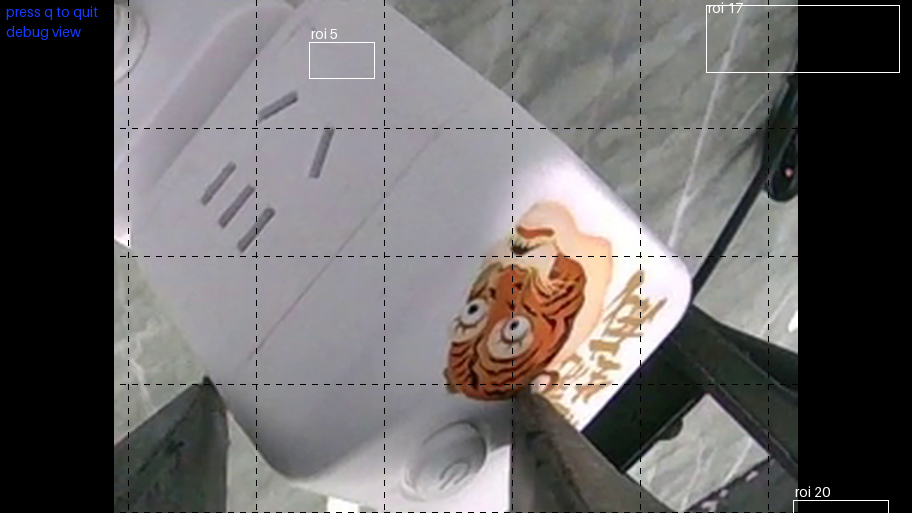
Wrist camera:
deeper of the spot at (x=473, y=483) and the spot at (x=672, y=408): spot at (x=672, y=408)
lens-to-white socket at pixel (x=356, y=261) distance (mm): 127
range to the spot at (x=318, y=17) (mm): 144
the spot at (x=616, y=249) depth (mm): 136
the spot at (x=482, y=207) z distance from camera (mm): 122
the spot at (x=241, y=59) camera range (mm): 162
